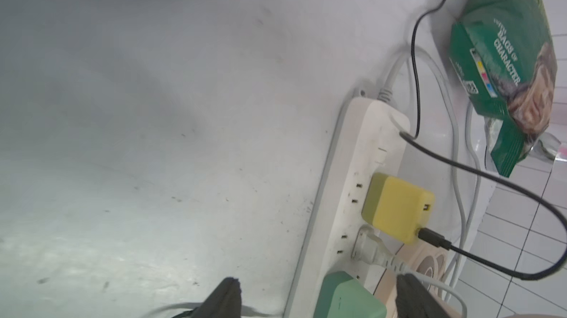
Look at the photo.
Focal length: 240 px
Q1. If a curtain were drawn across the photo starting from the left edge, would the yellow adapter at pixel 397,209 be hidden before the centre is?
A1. no

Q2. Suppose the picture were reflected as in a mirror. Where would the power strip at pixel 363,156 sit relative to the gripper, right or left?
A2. left

